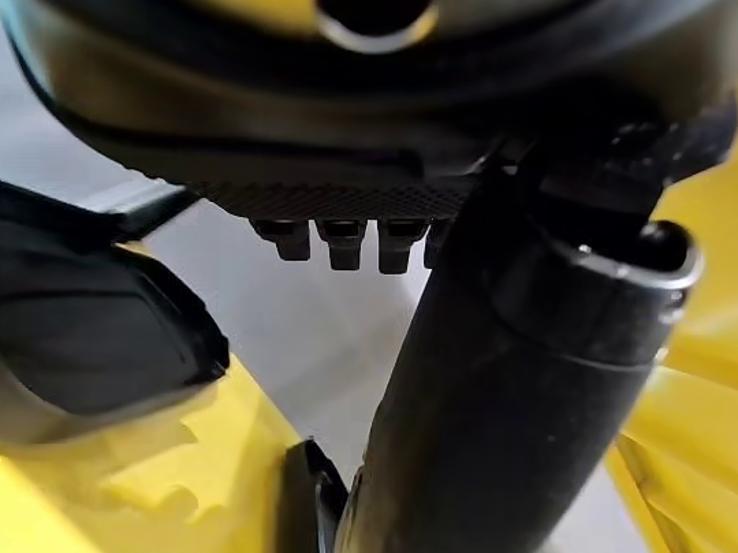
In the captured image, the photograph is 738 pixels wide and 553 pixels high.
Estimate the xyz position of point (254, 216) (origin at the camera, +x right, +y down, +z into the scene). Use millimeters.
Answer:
(-24, -12, 87)

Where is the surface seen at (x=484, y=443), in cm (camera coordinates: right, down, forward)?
(1.8, 2.7, 6.4)

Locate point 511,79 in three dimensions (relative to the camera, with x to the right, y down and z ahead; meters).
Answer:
(0.017, -0.023, 0.051)

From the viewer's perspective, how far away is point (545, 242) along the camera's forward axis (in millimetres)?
56

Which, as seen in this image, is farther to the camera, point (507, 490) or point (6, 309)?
point (6, 309)

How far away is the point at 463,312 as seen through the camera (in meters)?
0.065

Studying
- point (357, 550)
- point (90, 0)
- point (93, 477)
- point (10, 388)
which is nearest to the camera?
point (90, 0)

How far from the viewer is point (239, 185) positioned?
0.072 m

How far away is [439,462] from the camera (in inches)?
2.66

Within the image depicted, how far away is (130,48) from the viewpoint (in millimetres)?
51

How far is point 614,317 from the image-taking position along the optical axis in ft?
0.181

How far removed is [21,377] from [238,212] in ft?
0.555

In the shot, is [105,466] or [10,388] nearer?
[10,388]

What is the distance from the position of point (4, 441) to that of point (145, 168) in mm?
184

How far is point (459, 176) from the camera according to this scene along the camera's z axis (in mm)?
65

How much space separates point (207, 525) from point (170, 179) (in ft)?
0.918

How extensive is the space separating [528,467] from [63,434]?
220mm

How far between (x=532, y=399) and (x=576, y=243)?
24 millimetres

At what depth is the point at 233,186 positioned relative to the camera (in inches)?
2.91

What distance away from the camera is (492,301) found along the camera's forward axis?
0.203 ft

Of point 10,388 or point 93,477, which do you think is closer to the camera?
point 10,388

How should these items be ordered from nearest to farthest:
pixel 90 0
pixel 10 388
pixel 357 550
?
1. pixel 90 0
2. pixel 357 550
3. pixel 10 388
